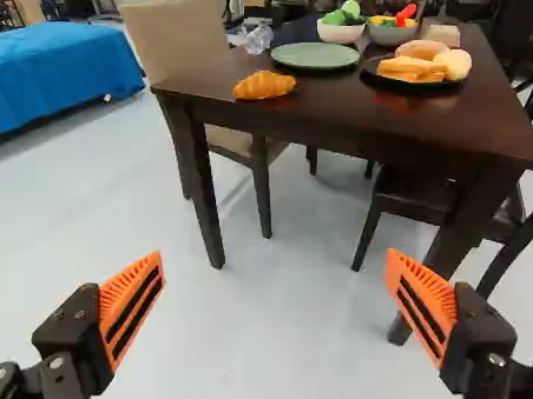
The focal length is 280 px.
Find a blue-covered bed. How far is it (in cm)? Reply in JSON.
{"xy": [5, 97], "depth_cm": 157.8}
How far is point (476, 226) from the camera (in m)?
0.53
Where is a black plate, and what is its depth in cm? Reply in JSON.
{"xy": [451, 86], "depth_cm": 63.1}
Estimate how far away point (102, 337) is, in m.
0.12
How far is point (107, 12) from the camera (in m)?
5.18
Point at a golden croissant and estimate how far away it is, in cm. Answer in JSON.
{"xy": [264, 86], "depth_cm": 57.5}
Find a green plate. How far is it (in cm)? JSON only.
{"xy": [314, 57], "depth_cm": 83.2}
